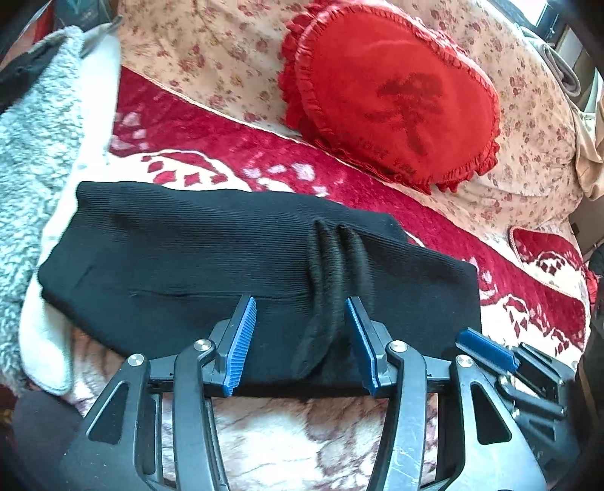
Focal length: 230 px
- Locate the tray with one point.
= no tray in this image
- Which is closer: the black ribbed pants at (211, 264), pixel (407, 181)?
= black ribbed pants at (211, 264)
